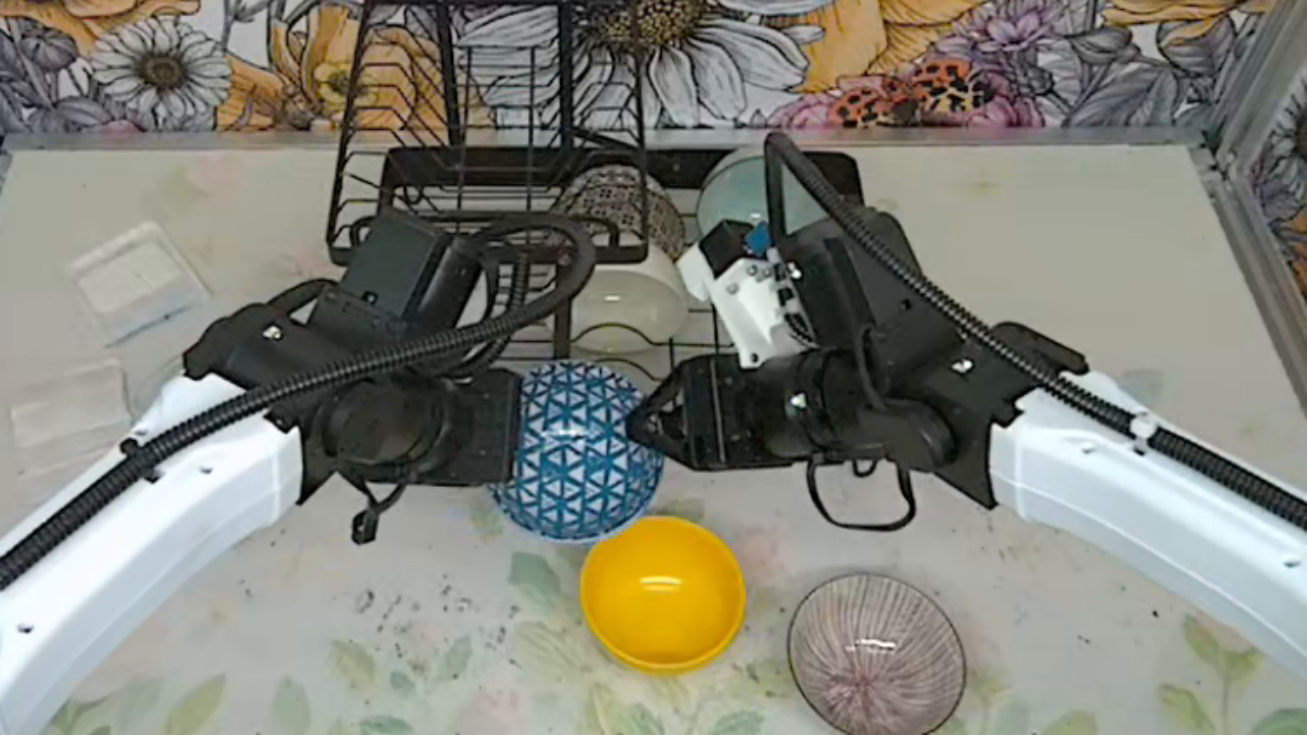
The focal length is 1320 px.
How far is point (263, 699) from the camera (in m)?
0.898
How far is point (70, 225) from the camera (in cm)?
117.9
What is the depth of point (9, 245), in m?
1.169
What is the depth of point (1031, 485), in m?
0.596
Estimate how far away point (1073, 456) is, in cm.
57.4
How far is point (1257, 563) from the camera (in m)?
0.503
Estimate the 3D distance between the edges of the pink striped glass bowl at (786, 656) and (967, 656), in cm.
11.9
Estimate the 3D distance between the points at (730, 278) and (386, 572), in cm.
35.6
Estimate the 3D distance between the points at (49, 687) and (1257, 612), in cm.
45.5
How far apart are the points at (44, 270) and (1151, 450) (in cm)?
89.8
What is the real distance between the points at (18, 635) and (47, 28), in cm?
84.4
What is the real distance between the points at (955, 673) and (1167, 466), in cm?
36.2
